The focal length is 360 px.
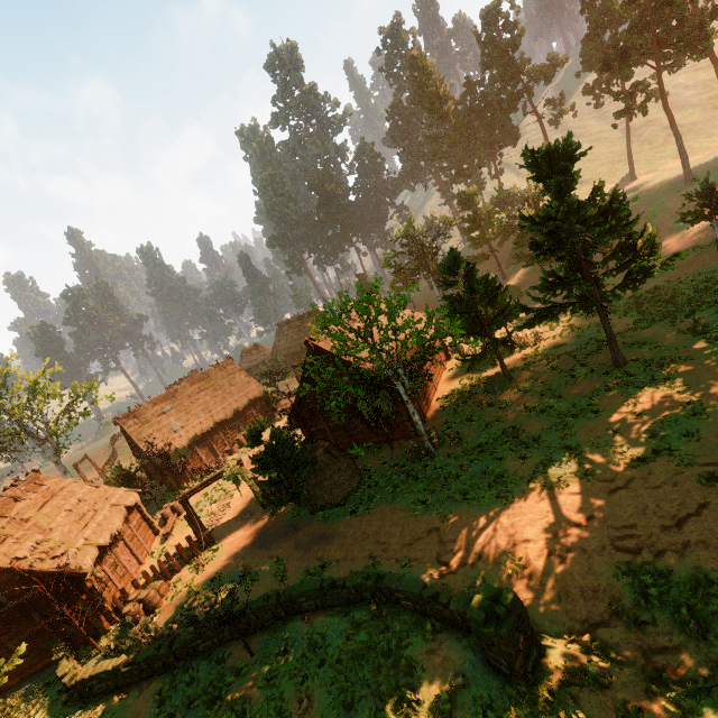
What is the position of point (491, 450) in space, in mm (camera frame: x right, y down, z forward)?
(6585, 4529, 17781)

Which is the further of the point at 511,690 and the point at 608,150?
the point at 608,150

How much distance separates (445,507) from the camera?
51.8ft

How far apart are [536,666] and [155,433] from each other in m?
33.5

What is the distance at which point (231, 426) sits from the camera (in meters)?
36.5

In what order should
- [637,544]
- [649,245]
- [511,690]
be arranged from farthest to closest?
[649,245] → [637,544] → [511,690]

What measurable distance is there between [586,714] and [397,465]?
12871 millimetres

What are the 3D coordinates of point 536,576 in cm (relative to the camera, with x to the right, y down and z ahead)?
(570, 696, 1152)

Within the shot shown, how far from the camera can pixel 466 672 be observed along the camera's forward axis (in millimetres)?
9680

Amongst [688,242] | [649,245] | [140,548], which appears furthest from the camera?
[688,242]

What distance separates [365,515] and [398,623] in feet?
20.0

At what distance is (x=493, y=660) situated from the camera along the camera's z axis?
8.98 metres

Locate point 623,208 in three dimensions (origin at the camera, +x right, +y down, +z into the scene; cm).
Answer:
(1145, -654, 1556)

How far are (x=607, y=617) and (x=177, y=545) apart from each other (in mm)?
19953

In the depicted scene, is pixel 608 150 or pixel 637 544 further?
pixel 608 150

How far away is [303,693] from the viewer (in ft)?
36.7

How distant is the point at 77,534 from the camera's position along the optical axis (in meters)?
19.5

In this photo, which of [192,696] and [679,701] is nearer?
[679,701]

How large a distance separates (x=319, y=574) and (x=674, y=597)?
39.6 feet

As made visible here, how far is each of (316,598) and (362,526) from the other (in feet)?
13.5

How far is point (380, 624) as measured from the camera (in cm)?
1209

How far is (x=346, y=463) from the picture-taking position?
20250 millimetres

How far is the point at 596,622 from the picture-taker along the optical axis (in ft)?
32.4
